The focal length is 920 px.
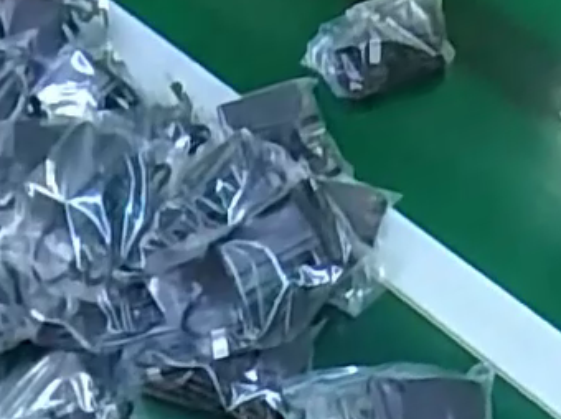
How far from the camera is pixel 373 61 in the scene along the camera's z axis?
0.72 meters

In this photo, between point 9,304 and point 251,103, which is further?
point 251,103

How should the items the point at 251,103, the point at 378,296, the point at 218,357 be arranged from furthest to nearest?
1. the point at 251,103
2. the point at 378,296
3. the point at 218,357

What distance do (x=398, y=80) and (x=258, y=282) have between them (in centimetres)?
24.6

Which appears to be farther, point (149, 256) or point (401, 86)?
point (401, 86)

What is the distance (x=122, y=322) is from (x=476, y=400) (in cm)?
22.2

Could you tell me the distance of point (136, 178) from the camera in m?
0.56

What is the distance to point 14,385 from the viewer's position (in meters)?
0.55

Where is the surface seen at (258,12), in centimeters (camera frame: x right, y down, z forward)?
(-4.0, -36.0, 169.5)

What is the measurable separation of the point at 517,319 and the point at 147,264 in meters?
0.25

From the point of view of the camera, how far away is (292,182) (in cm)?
58.1

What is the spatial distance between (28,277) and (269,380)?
0.525 ft

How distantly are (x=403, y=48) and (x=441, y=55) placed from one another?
0.03 m

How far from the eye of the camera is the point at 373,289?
1.971 ft

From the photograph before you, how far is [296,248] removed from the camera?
571mm

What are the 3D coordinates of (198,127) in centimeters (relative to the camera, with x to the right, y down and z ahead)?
(-5.7, -5.7, 64.3)

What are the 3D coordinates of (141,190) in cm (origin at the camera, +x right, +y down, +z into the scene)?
(-8.3, -1.1, 55.5)

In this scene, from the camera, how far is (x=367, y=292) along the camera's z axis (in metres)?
0.60

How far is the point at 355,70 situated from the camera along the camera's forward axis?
0.72 m

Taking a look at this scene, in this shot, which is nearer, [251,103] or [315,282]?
[315,282]

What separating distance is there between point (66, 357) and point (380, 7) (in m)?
0.36

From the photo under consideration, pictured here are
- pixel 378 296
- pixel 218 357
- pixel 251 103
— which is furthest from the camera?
pixel 251 103

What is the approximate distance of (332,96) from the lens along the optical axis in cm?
74.1
